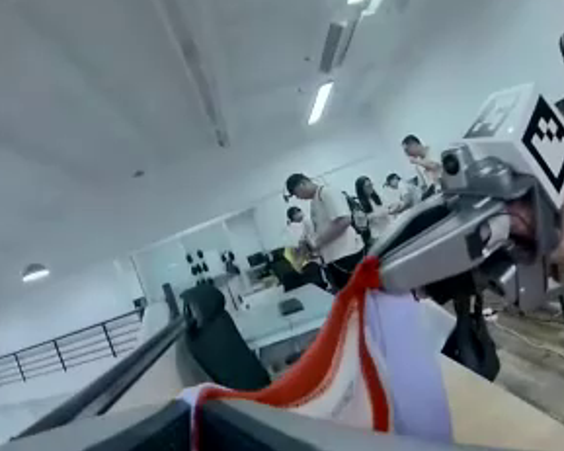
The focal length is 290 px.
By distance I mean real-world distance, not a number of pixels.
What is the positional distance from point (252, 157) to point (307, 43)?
2512 millimetres

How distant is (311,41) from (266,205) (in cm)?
290.7

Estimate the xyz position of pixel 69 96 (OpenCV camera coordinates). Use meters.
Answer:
(-2.196, -1.508, 2.559)

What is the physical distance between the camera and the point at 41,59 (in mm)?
1959

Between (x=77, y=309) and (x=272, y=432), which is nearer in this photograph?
(x=272, y=432)

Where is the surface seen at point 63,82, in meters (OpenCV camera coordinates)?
(-2.112, -1.570, 2.356)

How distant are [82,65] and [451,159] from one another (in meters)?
3.31

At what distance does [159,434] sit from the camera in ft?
0.23

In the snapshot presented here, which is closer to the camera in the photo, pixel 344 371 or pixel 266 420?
pixel 266 420

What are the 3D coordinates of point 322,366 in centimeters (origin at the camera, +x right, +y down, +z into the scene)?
(2.4, 7.2, 14.9)

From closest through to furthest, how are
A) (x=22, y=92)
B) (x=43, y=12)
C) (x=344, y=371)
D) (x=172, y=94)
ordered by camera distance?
(x=344, y=371), (x=43, y=12), (x=22, y=92), (x=172, y=94)

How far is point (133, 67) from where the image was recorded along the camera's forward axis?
9.036 feet

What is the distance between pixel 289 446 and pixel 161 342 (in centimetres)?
108.1

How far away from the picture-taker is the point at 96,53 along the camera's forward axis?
2.31 metres

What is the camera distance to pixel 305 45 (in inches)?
145.44

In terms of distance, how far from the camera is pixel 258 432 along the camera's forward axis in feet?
0.26

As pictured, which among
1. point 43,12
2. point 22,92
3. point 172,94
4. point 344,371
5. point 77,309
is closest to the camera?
point 344,371

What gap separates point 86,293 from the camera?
458.9 centimetres

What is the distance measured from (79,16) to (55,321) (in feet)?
16.81

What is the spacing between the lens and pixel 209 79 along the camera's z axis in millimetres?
3460

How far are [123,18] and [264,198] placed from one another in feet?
12.80

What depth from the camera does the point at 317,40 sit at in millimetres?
3649

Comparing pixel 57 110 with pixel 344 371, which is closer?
pixel 344 371
